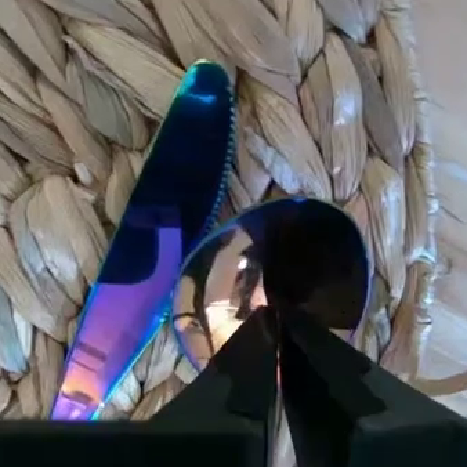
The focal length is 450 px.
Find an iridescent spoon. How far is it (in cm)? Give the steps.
Location: (282, 260)
Opposite edges: (174, 297), (366, 258)
Size in the image = √((366 − 174)² + (297 − 258)²) = 196 px
Real size ≈ 4.7 cm
Distance from the camera = focal length × real size ÷ size in the image = 450 × 4.7 ÷ 196 = 10.8 cm
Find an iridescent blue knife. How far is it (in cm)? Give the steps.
Location: (174, 202)
Opposite edges: (114, 233), (182, 261)
Size in the image = √((182 − 114)² + (261 − 233)²) = 74 px
Real size ≈ 1.7 cm
Distance from the camera = focal length × real size ÷ size in the image = 450 × 1.7 ÷ 74 = 10.3 cm
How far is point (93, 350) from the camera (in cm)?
11.8
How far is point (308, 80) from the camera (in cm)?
9.8
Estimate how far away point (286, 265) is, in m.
0.106
